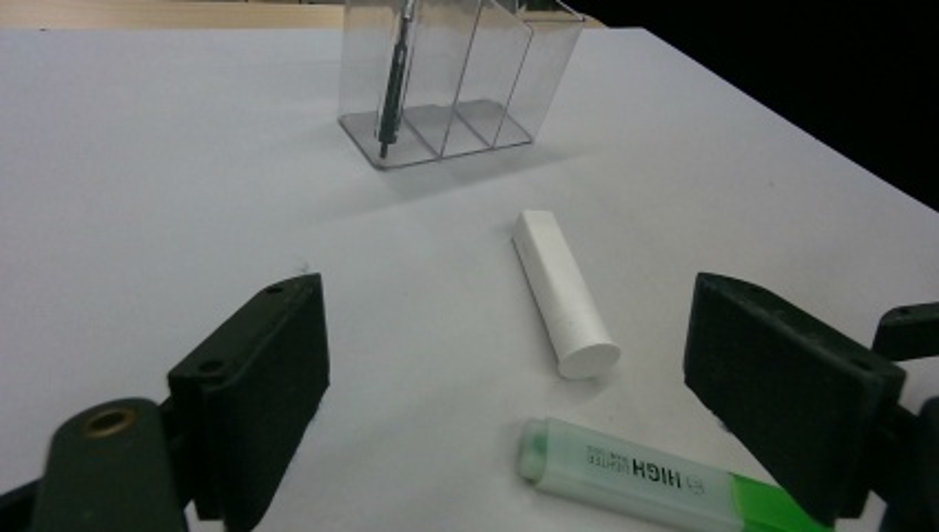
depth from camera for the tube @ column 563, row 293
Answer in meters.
0.214m
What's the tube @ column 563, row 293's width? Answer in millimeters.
24mm
